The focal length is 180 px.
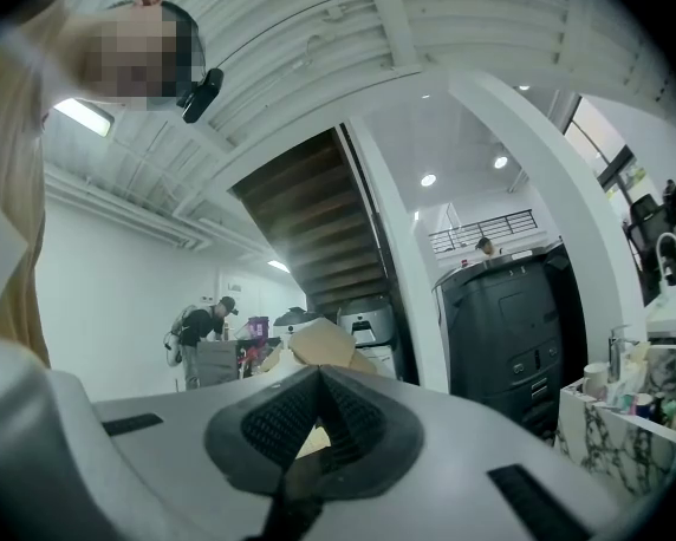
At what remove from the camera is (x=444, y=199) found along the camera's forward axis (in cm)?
514.6

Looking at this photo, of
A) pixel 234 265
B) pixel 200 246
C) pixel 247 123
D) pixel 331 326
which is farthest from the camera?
pixel 234 265

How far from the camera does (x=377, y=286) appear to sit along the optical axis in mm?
2608

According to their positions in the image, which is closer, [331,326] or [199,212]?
[331,326]

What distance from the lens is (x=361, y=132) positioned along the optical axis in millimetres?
1134

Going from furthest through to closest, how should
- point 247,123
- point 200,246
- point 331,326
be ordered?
point 200,246 > point 247,123 > point 331,326

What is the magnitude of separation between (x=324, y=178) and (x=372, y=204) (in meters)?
0.936

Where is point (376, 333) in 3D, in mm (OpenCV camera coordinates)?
(340, 549, 1498)

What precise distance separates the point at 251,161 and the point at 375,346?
2014 millimetres

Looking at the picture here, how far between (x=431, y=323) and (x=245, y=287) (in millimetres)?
3424

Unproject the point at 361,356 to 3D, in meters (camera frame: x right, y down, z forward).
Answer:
(0.140, 0.498, 0.978)

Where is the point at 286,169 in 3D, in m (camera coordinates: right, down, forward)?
(-0.510, -1.041, 1.650)

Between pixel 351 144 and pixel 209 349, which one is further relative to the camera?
pixel 351 144

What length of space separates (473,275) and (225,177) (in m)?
2.131

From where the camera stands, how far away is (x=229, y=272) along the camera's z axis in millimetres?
3019

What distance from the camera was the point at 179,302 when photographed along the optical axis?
6.630 feet

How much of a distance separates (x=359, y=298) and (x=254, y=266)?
241.4cm

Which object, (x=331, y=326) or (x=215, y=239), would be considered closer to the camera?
(x=331, y=326)

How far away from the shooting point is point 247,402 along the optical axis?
0.060 metres

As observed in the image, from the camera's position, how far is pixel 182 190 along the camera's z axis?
1653 mm

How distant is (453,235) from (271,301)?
20.885ft

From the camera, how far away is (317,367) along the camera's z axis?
4.01 inches

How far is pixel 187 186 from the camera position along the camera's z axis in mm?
1477
